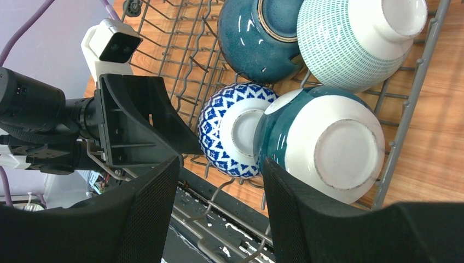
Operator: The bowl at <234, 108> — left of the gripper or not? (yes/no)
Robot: No.
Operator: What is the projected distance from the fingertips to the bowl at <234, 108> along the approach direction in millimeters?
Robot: Estimated 91 mm.
